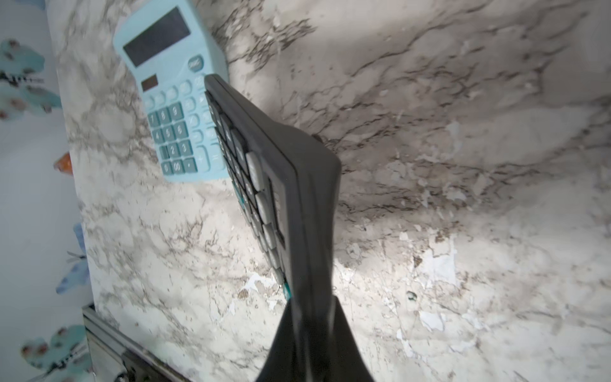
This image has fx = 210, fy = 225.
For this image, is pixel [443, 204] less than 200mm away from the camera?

Yes.

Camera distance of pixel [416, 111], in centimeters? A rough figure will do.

14cm.

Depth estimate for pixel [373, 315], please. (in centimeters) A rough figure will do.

17cm.

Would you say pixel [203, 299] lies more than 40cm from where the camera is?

No.

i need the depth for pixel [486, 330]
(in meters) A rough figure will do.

0.13m.

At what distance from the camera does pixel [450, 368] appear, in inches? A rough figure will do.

6in.

